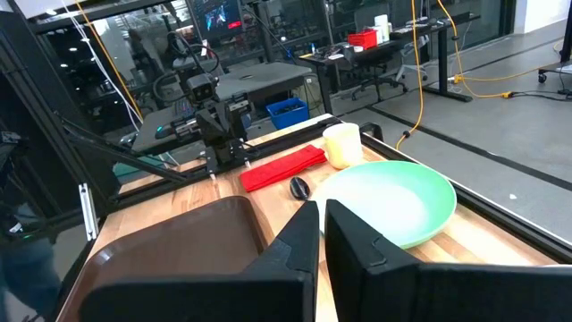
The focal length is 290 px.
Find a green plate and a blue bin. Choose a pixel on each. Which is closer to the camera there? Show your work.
Green plate: pixel (399, 196), depth ~ 55.4 cm
Blue bin: pixel (292, 116), depth ~ 318.2 cm
Comparison: 55.4 < 318.2
Answer: green plate
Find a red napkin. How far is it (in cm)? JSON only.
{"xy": [287, 165], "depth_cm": 74.9}
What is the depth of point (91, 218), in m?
0.732
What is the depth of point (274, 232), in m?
0.556
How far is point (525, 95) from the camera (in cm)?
275.8
